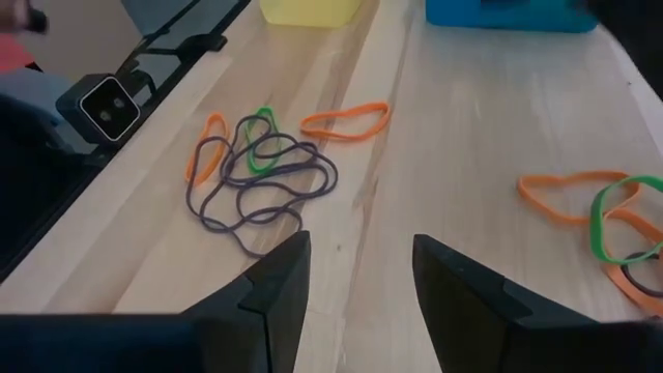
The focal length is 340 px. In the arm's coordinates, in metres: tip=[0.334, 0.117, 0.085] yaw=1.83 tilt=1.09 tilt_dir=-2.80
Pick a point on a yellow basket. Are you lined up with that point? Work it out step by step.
Yellow basket: at (333, 19)
Going straight down, the gripper lands at: (379, 336)
Offset right in the image ≈ -0.023 m
Offset up in the image ≈ 0.345 m
Image right, in the arm's axes = (cos(yaw), sin(yaw)) = (cos(1.83), sin(1.83)) = (-0.256, 0.967)
Image up, in the arm's axes = (-sin(yaw), cos(yaw)) = (-0.967, -0.256)
Move = offset right * image right + offset up * image up = -0.023 * (-0.256, 0.967) + 0.345 * (-0.967, -0.256) = (-0.328, -0.111) m
Goal = tip + move = (0.334, 0.117) + (-0.328, -0.111) = (0.006, 0.006) m
Length of the move = sqrt((-0.328)^2 + (-0.111)^2) = 0.346 m
Lined up (within 0.02 m)? 0.346 >= 0.02, so no
